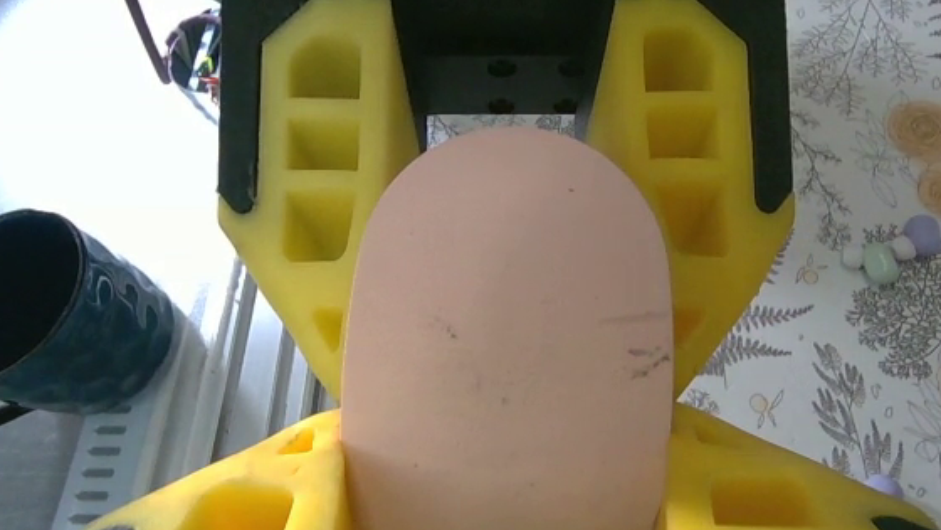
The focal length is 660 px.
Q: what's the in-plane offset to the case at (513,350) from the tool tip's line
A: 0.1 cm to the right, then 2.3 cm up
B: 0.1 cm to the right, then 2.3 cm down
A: A: 0.1 cm to the right, then 2.3 cm up
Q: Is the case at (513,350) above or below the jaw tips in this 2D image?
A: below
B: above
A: B: above
